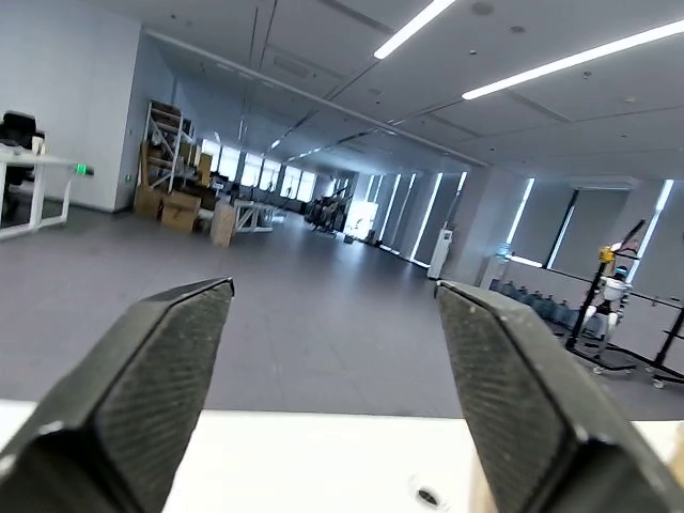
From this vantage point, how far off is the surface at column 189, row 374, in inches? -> Roughly 2.9 in from the viewpoint.
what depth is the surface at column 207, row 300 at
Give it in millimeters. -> It's about 84 mm away.
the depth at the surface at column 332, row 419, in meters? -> I'd estimate 0.489 m.
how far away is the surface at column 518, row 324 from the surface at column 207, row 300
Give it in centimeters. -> About 7.3 cm apart.
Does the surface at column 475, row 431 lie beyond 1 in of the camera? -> yes
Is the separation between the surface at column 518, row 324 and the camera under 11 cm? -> yes
